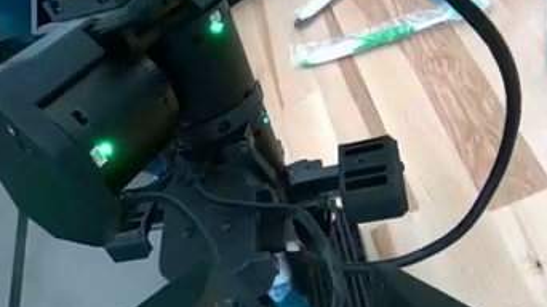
Input: Work out how far the spot at pixel (504, 223) is from the camera's viewpoint. (in centimetres) Reply in plain English.
Output: 37.6 cm.
Input: Work out how far the spot at pixel (31, 130) is from the camera's viewpoint. (in centimetres) Reply in plain English.
Output: 17.7 cm.
Input: Work out how far the spot at pixel (240, 251) is from the camera's viewpoint. (in centimetres) Reply in plain English.
Output: 23.0 cm.
Input: Work out how far the spot at pixel (349, 208) is from the camera's viewpoint. (in centimetres) Reply in plain English.
Output: 27.1 cm.
Input: Work out how far the spot at pixel (115, 72) is from the camera's viewpoint. (in centimetres) Reply in plain English.
Output: 20.5 cm.
